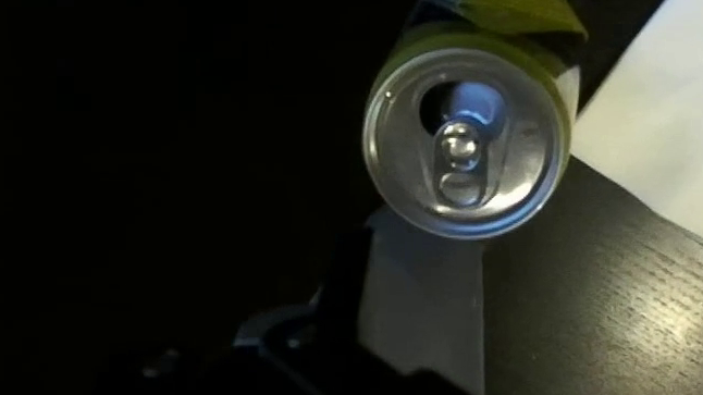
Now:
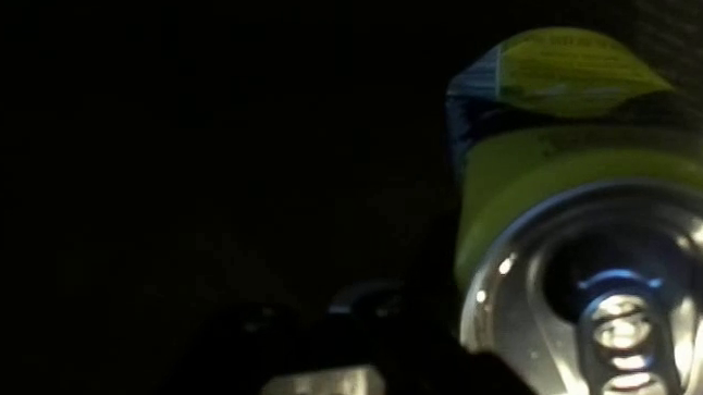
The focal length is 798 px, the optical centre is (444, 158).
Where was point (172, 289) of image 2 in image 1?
[203, 157]
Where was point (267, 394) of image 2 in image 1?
on the gripper
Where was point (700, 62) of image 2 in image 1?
out of view
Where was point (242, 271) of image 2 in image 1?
[254, 145]
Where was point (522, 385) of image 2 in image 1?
on the gripper
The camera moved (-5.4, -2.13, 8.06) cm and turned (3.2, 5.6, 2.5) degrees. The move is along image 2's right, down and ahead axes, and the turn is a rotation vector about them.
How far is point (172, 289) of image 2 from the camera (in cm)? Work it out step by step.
Same point in image 1: (203, 157)
Lens distortion: small
Corrected for the turn = (203, 157) rotated by (-3.2, -5.6, -2.5) degrees = (116, 215)
Shift in y = 215 − 289 = -74 px
Pixels from centre = 215 − 158 = 57 px
Depth = (focal length × move down − pixels from centre × move ahead) / shift = (798 × (-2.13) − 57 × 8.06) / (-74) = (-1699.74 − 459.42) / (-74) = -2159.16 / (-74) = 29.2 cm
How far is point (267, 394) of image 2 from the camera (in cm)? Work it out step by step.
Same point in image 1: it moves with the camera, so can't triangulate
Depth by eye ≈ 10.5 cm
